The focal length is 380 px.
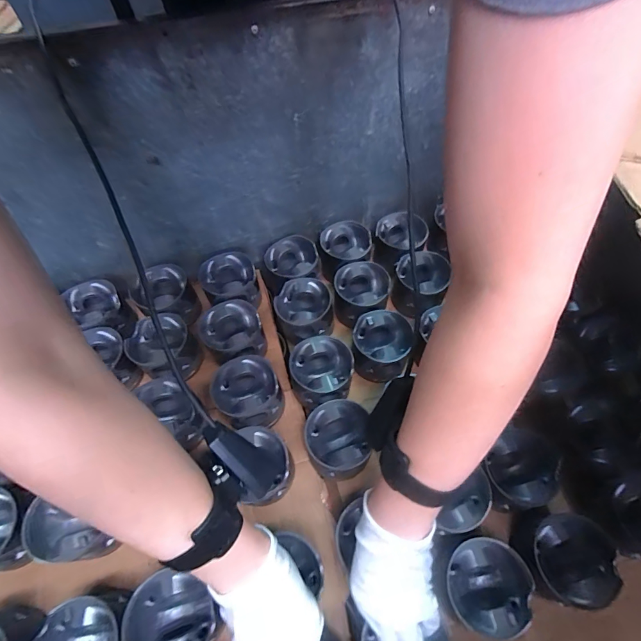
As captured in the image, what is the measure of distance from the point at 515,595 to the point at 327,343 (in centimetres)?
36.7

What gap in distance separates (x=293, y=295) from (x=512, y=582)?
468mm

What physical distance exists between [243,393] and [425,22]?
52.1 cm

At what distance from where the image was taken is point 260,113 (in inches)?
19.29

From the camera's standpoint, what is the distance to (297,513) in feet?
1.573

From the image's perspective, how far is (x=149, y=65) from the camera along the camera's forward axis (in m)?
0.422

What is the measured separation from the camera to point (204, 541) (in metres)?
0.258

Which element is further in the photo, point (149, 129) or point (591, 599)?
point (149, 129)

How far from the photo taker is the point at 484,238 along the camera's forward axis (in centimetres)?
18.0

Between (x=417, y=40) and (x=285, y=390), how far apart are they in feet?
1.617

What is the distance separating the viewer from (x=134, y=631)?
37.3 cm

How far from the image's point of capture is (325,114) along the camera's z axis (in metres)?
0.517

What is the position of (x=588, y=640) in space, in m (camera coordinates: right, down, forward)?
(0.297, 0.354, 0.392)

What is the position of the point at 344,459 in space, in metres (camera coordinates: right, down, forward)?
(0.030, 0.169, 0.448)

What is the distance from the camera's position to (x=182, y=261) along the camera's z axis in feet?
2.073

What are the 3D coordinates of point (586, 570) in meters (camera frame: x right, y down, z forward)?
(0.296, 0.279, 0.397)

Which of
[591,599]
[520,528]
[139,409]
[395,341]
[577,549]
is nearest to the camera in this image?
[139,409]

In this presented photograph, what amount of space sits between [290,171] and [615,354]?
0.546 meters

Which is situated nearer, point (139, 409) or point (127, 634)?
point (139, 409)

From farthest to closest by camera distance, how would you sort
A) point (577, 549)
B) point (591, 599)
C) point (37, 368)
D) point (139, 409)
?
point (577, 549) > point (591, 599) > point (139, 409) > point (37, 368)

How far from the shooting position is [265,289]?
26.63 inches

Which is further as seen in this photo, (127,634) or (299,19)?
(299,19)

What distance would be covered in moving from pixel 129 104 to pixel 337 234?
0.345m
